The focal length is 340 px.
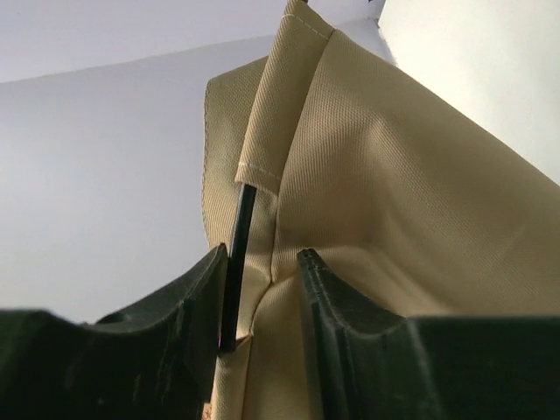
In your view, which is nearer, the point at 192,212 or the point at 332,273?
the point at 332,273

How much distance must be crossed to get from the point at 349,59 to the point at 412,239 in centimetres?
7.2

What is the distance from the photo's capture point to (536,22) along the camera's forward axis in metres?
0.370

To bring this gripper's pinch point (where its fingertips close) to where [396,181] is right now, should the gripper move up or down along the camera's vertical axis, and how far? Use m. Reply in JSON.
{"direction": "up", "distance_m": 0.031}

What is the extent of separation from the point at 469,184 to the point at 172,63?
2.187ft

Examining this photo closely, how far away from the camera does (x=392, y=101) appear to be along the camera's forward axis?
127 millimetres

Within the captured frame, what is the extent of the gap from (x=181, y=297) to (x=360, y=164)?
79mm

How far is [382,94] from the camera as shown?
128 mm

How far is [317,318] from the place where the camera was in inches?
3.49

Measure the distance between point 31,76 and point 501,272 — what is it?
0.802 meters

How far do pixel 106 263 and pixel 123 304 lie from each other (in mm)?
72

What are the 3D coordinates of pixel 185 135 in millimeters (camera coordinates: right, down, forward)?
(-173, -141, 609)

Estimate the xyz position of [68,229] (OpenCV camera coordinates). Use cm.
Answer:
(-34.7, 2.5, 55.2)

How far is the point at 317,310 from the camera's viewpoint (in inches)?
3.42

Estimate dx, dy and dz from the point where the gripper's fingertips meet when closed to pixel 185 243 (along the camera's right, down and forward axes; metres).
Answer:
(-0.148, 0.028, 0.396)

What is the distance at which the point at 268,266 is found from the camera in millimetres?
134

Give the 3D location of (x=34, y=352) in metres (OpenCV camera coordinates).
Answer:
(-0.027, 0.015, 0.037)

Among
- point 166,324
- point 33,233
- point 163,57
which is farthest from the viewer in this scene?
point 163,57

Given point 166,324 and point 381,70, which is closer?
point 166,324

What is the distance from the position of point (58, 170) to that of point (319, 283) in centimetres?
63.4

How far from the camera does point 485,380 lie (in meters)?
0.030

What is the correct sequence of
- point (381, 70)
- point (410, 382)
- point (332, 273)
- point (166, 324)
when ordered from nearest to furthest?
point (410, 382) < point (166, 324) < point (332, 273) < point (381, 70)

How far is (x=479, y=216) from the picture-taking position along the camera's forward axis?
123 millimetres

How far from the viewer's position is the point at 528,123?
40.8 cm

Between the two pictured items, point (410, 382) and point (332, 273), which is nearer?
point (410, 382)

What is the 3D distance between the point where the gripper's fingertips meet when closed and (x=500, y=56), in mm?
449

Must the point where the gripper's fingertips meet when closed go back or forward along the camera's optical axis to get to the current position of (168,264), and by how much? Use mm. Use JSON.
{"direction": "forward", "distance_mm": 385}
